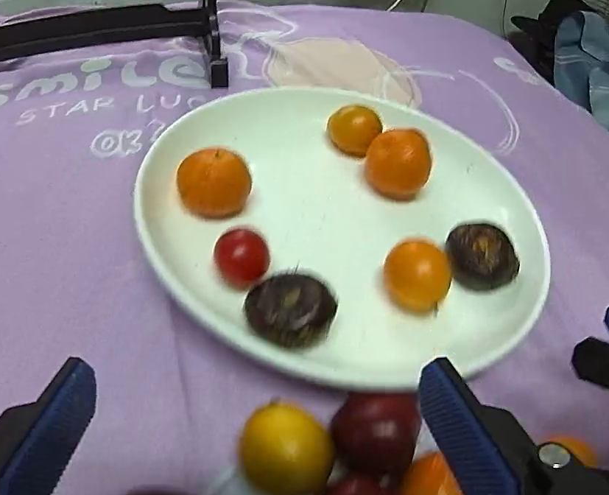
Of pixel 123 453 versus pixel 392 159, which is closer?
pixel 123 453

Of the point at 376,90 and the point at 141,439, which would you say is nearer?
the point at 141,439

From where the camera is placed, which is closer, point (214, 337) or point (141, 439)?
point (141, 439)

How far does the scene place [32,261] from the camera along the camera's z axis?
0.226 meters

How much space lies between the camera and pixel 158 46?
43.3 centimetres

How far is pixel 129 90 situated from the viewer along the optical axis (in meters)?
0.357

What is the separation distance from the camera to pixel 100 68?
386 millimetres

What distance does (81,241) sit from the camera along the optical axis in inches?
9.55

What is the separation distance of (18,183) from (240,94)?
0.574 feet

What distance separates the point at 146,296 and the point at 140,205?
48 mm

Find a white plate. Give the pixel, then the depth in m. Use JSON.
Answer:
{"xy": [514, 316], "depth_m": 0.225}

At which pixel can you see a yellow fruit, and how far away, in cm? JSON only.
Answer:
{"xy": [286, 450], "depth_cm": 15.6}

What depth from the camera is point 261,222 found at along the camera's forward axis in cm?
27.0

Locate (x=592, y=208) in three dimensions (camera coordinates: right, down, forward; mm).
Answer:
(253, -32, 338)

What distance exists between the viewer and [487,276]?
0.244m

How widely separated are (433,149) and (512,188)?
7.2cm

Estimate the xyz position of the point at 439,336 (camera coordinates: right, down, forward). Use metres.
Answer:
(0.073, 0.047, 0.232)

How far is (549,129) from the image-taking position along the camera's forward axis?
41.6 centimetres

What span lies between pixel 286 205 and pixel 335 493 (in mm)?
179
